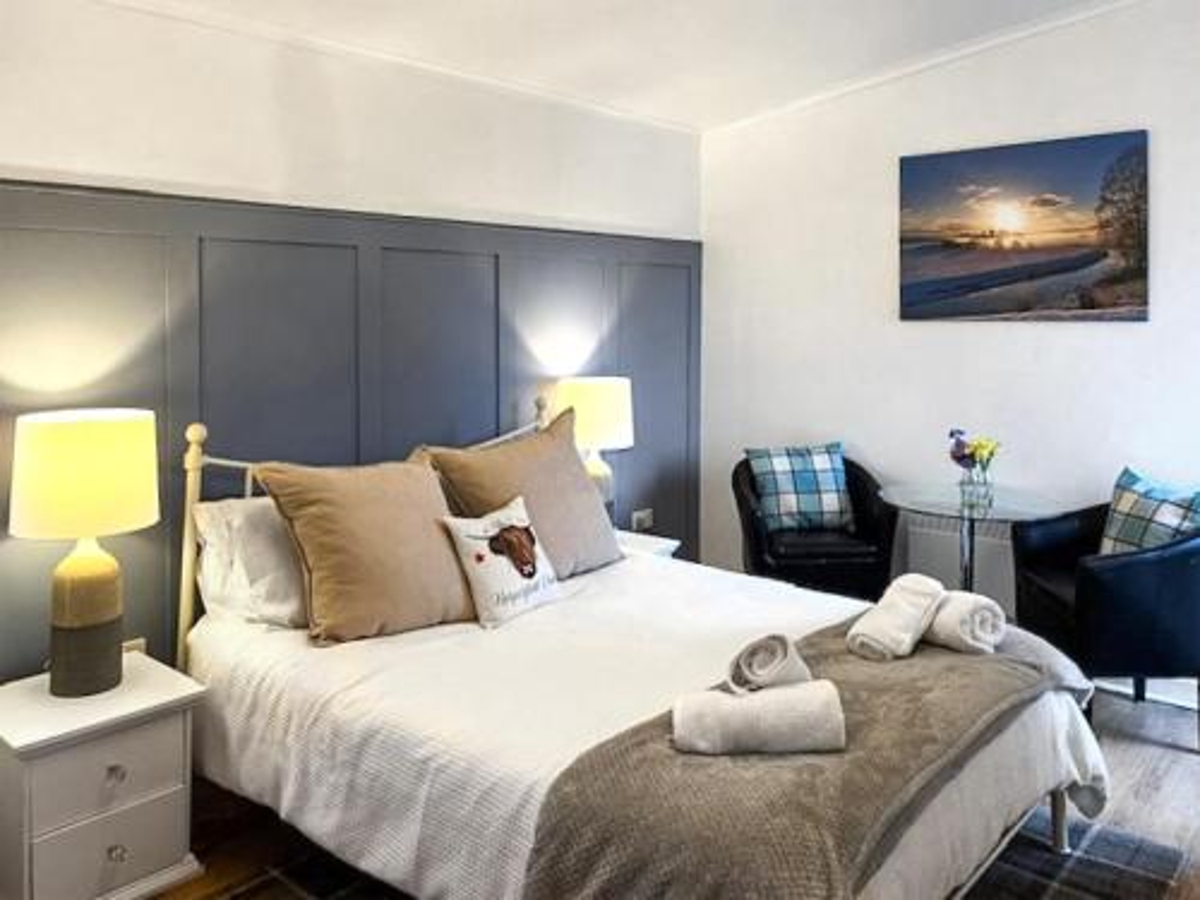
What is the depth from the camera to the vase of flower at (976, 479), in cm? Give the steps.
Edge pixels: (966, 431), (966, 518)
Physical size across the line of sight ≈ 34.2 cm
Apparent size = 518 − 431 = 87 px
Focal length ≈ 990 px
Distance from the camera = focal length × physical size / apparent size = 990 × 34.2 / 87 = 389.2 cm
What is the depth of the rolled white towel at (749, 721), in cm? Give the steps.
Edge pixels: (671, 722), (845, 715)
Physical size across the line of sight ≈ 32.7 cm
Apparent size = √((845 − 671)² + (722 − 715)²) = 174 px
Distance from the camera = focal length × physical size / apparent size = 990 × 32.7 / 174 = 186.1 cm
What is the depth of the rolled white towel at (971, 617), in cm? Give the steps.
Edge pixels: (928, 627), (1007, 626)
Physical size across the line of sight ≈ 19.6 cm
Apparent size = √((1007 − 928)² + (627 − 626)²) = 79 px
Distance from the camera = focal length × physical size / apparent size = 990 × 19.6 / 79 = 245.6 cm
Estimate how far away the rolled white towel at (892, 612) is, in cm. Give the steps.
Edge pixels: (927, 576), (868, 657)
Physical size across the line of sight ≈ 24.8 cm
Apparent size = √((927 − 868)² + (657 − 576)²) = 100 px
Distance from the camera = focal length × physical size / apparent size = 990 × 24.8 / 100 = 245.5 cm
